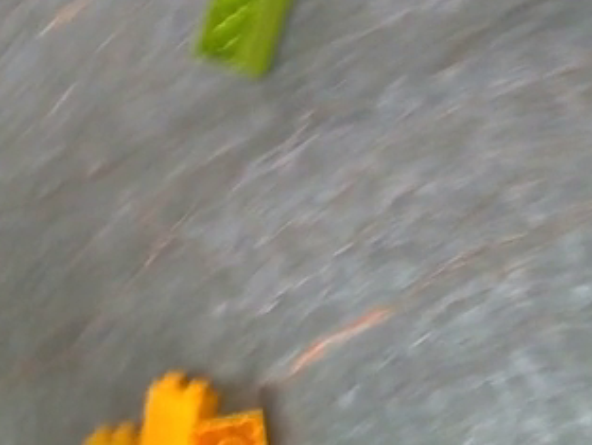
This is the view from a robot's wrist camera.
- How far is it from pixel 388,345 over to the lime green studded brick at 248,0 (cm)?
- 17.1 centimetres
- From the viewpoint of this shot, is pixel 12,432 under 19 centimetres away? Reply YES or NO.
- NO
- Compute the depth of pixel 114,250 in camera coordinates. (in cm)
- 40.9 centimetres
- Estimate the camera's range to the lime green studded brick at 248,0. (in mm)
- 346 millimetres
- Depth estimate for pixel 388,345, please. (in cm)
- 31.4 centimetres
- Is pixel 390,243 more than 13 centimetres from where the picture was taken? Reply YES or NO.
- YES
